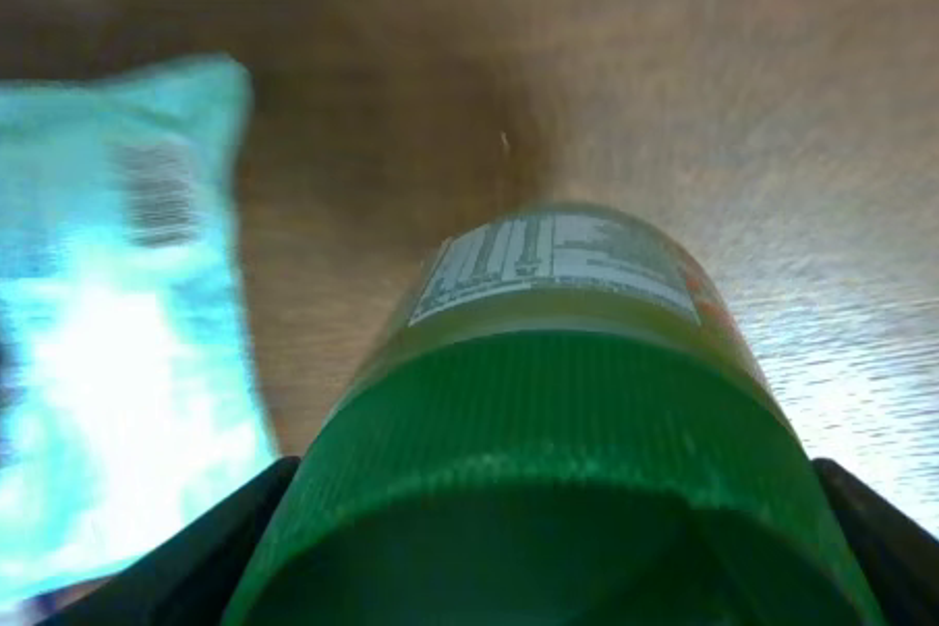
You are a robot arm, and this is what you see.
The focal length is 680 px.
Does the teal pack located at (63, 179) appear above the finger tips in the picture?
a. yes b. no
a. yes
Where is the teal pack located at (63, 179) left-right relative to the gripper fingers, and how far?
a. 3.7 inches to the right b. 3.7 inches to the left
b. 3.7 inches to the left
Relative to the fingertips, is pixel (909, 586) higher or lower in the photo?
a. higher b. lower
b. lower
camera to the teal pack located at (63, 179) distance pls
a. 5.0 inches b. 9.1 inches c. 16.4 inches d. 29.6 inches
a. 5.0 inches
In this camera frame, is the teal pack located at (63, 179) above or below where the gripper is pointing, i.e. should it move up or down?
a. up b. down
a. up
